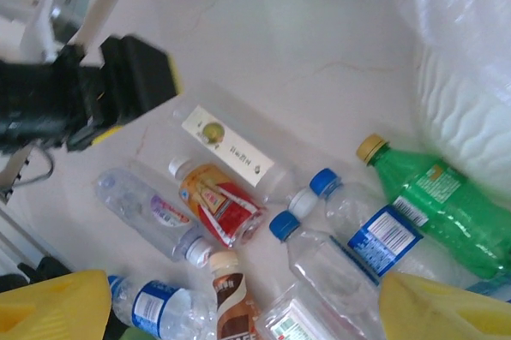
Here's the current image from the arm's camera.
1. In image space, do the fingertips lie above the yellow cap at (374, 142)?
No.
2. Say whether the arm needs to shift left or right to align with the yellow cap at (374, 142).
With the gripper as reference, the yellow cap at (374, 142) sits to the right.
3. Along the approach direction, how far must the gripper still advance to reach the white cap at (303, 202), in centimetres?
Only counting the approach direction, the white cap at (303, 202) is forward of the fingertip plane by 23.1cm.
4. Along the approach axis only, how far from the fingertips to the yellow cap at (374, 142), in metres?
The axial distance from the jaws to the yellow cap at (374, 142) is 0.242m.
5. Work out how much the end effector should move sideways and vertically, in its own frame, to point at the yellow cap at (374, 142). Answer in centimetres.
To center the yellow cap at (374, 142) on the tool axis, the gripper moves 13.0cm right and 5.5cm down.
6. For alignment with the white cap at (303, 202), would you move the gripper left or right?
To line up with the white cap at (303, 202), the gripper must shift right.
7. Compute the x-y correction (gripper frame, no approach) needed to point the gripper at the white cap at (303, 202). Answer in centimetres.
The in-plane displacement from the gripper axis to the white cap at (303, 202) amounts to 6.3cm right and 11.9cm down.
